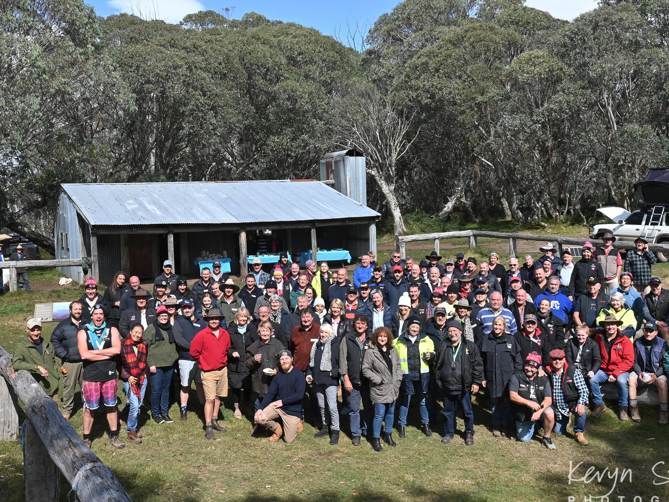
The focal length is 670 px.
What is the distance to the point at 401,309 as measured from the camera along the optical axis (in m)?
8.50

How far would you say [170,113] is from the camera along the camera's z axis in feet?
113

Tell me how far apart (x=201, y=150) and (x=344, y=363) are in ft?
102

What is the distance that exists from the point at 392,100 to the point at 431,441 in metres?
29.1

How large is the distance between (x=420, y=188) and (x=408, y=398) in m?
33.4

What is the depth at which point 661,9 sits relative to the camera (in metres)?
33.5

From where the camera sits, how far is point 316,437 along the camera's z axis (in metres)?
8.32

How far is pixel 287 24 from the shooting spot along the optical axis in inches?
1854

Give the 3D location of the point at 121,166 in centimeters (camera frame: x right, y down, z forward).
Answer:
(-1183, -469, 3727)

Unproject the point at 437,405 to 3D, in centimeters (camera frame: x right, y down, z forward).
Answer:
(134, 202, 877)

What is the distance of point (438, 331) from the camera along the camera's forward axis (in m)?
8.45

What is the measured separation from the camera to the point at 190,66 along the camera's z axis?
110 feet

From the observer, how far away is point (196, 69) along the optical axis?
33456 mm

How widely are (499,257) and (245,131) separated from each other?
20.4 m

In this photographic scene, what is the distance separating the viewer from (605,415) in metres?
8.82

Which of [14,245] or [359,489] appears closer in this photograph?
[359,489]

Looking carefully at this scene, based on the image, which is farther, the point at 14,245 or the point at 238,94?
the point at 238,94

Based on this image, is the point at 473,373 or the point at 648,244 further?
the point at 648,244

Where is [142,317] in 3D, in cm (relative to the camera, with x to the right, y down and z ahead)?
(-254, 87, 889)

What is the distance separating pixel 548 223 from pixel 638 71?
7925 mm

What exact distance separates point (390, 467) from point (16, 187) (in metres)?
25.8

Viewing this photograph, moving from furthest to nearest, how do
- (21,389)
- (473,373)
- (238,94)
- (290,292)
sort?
(238,94) > (290,292) > (473,373) > (21,389)

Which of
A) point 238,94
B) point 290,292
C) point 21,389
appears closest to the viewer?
point 21,389
